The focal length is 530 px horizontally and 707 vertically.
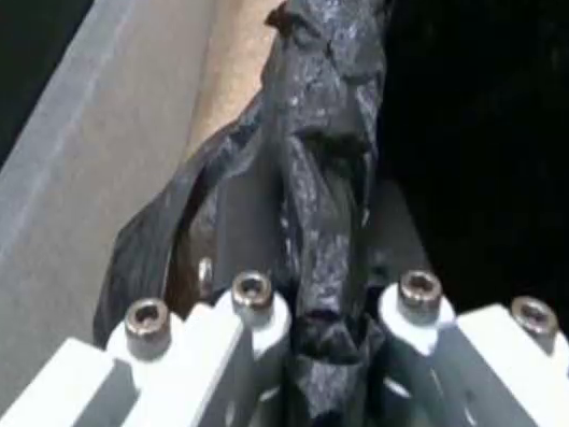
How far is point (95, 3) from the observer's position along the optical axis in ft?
1.688

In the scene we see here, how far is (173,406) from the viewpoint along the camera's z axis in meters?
0.072

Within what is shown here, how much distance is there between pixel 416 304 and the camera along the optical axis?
0.092 metres

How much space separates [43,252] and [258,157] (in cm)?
36.2

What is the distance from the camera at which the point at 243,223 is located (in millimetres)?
105

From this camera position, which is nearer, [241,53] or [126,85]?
[126,85]

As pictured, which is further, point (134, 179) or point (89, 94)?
point (134, 179)

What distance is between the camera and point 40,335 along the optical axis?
0.427m

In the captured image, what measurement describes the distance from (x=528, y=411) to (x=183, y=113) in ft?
1.955

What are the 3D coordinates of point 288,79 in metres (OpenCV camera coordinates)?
(0.001, -0.021, 0.109)

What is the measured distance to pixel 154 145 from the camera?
1.879 ft

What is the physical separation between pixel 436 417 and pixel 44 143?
16.27 inches

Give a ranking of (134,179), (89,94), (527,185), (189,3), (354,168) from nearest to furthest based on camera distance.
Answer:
(354,168) → (527,185) → (89,94) → (134,179) → (189,3)

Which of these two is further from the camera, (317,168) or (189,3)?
(189,3)

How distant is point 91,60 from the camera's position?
18.87 inches

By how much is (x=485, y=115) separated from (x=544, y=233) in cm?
4.5

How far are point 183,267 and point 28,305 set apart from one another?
346 millimetres

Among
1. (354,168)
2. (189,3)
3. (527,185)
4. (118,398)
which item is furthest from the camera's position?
(189,3)

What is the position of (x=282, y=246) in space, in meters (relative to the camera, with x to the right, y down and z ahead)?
(-0.001, 0.005, 0.103)

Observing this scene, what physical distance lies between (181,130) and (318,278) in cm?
55.8

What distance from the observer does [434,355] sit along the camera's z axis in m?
0.089

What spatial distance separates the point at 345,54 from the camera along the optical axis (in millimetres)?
109

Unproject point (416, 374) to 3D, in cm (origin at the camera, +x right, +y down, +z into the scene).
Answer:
(2.2, 2.1, 9.3)
